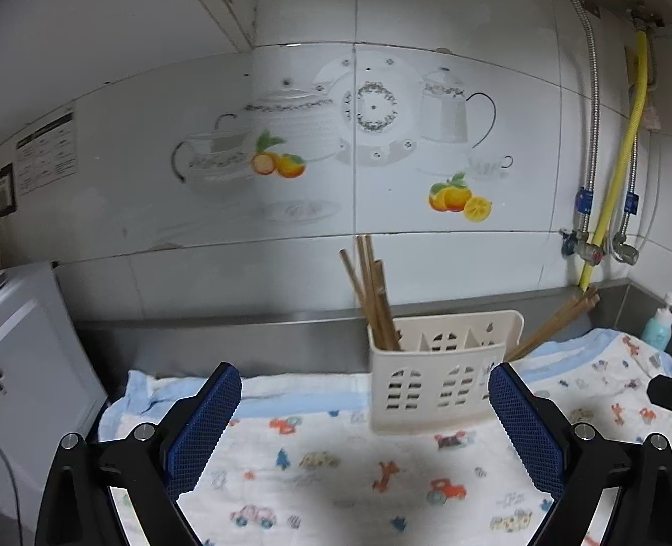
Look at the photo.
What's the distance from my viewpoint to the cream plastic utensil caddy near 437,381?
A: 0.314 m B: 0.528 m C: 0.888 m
A: 0.314 m
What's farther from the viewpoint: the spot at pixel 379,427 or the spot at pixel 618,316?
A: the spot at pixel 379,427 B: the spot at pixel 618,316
B: the spot at pixel 618,316
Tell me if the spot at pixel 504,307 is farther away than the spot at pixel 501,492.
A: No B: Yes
B: Yes
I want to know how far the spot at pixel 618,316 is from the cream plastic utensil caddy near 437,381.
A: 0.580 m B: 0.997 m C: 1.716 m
A: 0.580 m
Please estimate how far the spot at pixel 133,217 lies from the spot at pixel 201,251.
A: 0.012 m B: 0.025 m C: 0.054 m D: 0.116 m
D: 0.116 m
